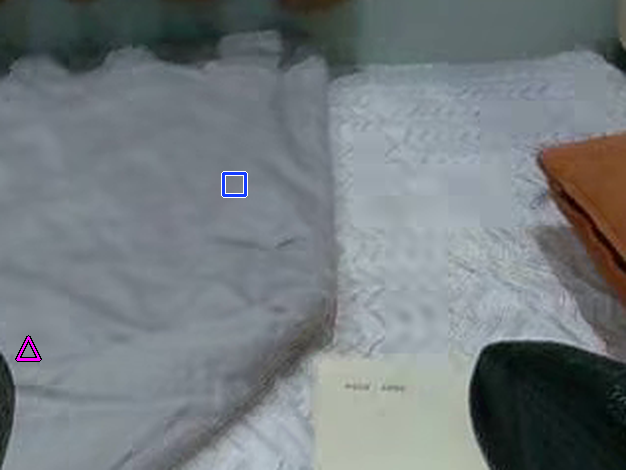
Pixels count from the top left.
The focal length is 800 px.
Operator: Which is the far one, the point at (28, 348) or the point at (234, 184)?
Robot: point at (234, 184)
